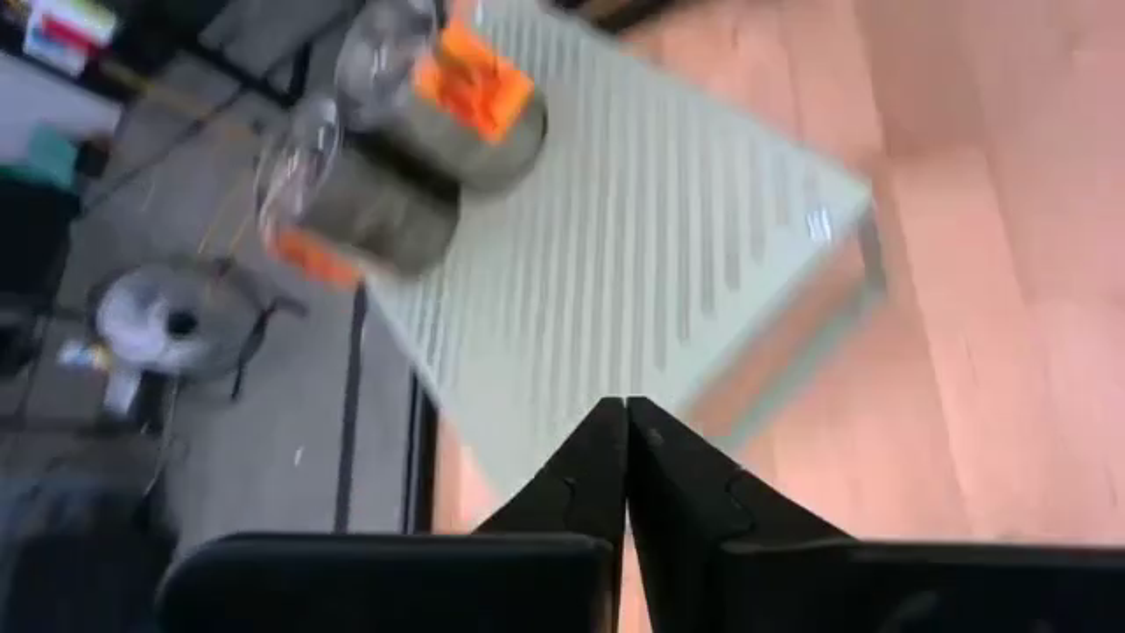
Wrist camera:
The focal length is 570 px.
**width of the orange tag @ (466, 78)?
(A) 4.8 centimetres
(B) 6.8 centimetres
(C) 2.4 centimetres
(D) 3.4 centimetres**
A

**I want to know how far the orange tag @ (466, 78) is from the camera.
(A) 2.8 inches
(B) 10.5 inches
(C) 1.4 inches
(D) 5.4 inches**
B

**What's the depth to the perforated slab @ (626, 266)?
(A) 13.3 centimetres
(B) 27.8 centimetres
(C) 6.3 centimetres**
B

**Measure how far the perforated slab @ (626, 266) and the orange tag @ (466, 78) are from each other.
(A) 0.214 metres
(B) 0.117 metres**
B

